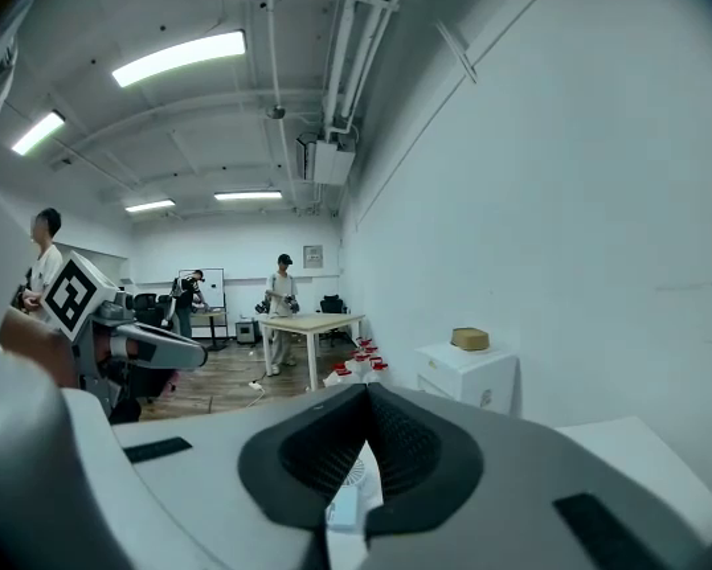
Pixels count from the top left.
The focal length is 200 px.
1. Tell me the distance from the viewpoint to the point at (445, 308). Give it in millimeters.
That's 1061 millimeters.
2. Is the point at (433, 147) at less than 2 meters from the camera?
yep
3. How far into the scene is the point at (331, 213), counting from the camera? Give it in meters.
It's roughly 4.895 meters from the lens.
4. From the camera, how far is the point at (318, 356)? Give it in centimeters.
About 325.1 centimeters from the camera.
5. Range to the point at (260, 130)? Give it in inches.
94.5 inches, roughly.
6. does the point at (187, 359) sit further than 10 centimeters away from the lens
yep
